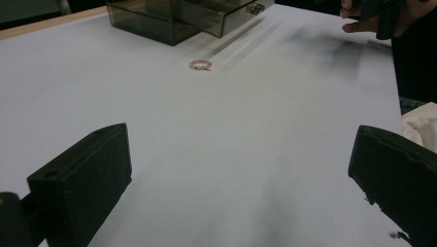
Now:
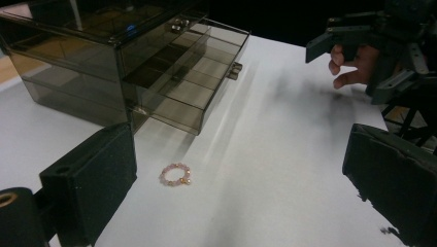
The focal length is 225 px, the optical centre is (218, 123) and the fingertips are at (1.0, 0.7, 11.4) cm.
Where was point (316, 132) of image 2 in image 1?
[319, 61]
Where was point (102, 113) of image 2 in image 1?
[155, 30]
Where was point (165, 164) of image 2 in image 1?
[194, 59]
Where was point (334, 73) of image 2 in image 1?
[344, 16]
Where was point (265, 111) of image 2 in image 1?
[279, 45]
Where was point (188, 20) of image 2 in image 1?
out of view
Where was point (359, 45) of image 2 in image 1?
out of view
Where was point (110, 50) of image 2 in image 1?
out of view
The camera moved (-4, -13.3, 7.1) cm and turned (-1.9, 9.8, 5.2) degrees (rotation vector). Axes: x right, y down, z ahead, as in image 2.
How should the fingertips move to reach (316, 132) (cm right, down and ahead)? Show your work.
Match in image 1: (319, 61)
Lens distortion: small
With the camera's turn undone = (319, 61) rotated by (1.9, -9.8, -5.2) degrees = (271, 50)
Parallax in y = 50 - 132 = -82 px
Pixels from centre = 50 - 123 = -73 px
Depth = (focal length * move down - pixels from centre * move ahead) / parallax = (225 * (-13.3) - (-73) * 7.1) / (-82) = (-2992.5 - (-518.3)) / (-82) = -2474.2 / (-82) = 30.2 cm
Right of the camera = (x - centre x) * depth / focal length = (316 - 218) * 30.2 / 225 = 13.2 cm
Down from the camera = (y - centre y) * depth / focal length = (132 - 123) * 30.2 / 225 = 1.2 cm
Offset = (right, down, depth) - fingertips = (13.2, 1.2, 30.2) - (1.0, 0.7, 11.4) = (12.2, 0.5, 18.8) cm
Between the fingers? no
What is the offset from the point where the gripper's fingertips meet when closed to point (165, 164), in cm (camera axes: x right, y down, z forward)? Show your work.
Match in image 1: (194, 59)
Lens distortion: small
With the camera's turn undone = (194, 59) rotated by (1.9, -9.8, -5.2) degrees = (147, 53)
Parallax in y = 53 - 164 = -111 px
Pixels from centre = 53 - 123 = -70 px
Depth = (focal length * move down - pixels from centre * move ahead) / parallax = (225 * (-13.3) - (-70) * 7.1) / (-111) = (-2992.5 - (-497)) / (-111) = -2495.5 / (-111) = 22.5 cm
Right of the camera = (x - centre x) * depth / focal length = (165 - 218) * 22.5 / 225 = -5.3 cm
Down from the camera = (y - centre y) * depth / focal length = (164 - 123) * 22.5 / 225 = 4.1 cm
Offset = (right, down, depth) - fingertips = (-5.3, 4.1, 22.5) - (1.0, 0.7, 11.4) = (-6.3, 3.4, 11.1) cm
Between the fingers? no
